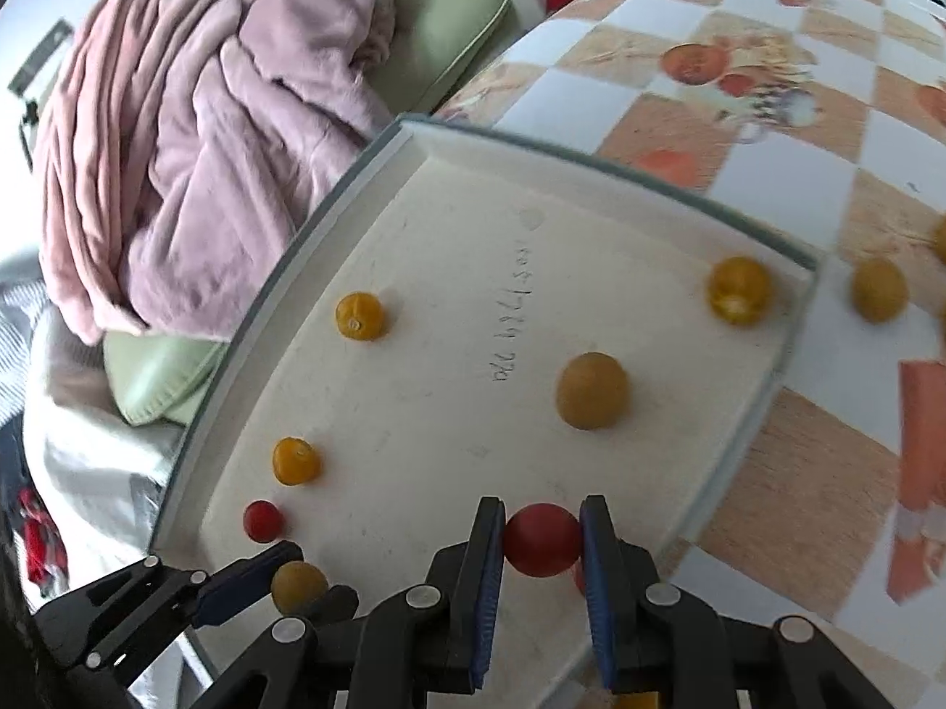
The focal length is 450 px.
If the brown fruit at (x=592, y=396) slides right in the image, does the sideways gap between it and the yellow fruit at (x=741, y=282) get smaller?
Yes.
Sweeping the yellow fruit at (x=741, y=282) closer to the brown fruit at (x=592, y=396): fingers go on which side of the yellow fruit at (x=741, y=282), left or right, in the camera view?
Right.
